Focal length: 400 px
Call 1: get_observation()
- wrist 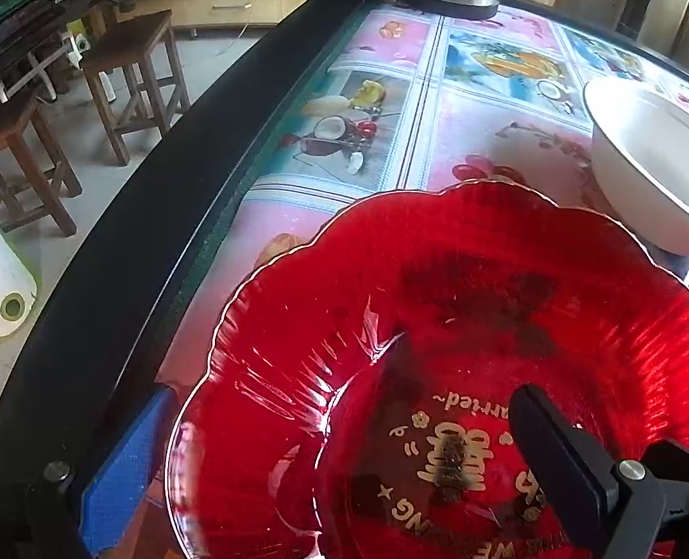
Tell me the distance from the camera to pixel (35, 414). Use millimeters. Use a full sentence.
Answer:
From the viewpoint of this photo, pixel (35, 414) is 128 millimetres away.
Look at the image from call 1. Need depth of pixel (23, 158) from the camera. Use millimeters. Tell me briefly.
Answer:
Pixel (23, 158) sits 820 millimetres from the camera.
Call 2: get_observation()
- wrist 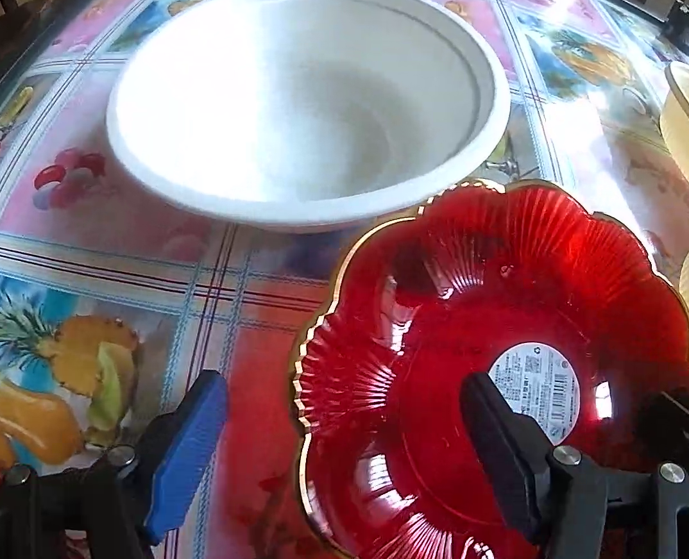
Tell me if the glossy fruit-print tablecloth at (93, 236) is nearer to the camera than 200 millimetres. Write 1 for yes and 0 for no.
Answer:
1
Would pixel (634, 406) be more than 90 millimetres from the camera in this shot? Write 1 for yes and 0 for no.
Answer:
1
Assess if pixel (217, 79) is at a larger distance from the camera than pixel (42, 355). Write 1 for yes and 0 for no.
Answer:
1
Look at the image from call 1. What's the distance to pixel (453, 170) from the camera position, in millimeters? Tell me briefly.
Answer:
Looking through the camera, pixel (453, 170) is about 212 millimetres away.
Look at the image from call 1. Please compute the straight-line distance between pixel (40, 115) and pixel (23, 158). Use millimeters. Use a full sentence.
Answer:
The vector from pixel (40, 115) to pixel (23, 158) has a length of 205 millimetres.
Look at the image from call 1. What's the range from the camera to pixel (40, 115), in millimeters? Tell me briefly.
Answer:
Pixel (40, 115) appears at a camera distance of 909 millimetres.
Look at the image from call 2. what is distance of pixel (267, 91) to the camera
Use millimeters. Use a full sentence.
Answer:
From where the picture was taken, pixel (267, 91) is about 180 millimetres away.
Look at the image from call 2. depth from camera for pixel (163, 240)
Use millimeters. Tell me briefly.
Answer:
The scene depth at pixel (163, 240) is 150 millimetres.
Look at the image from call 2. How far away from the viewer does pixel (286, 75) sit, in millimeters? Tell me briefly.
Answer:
The camera is separated from pixel (286, 75) by 182 millimetres.
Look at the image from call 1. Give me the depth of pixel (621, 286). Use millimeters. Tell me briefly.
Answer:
The depth of pixel (621, 286) is 141 millimetres.
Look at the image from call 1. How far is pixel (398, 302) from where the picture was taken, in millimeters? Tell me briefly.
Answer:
Pixel (398, 302) is at a depth of 155 millimetres.
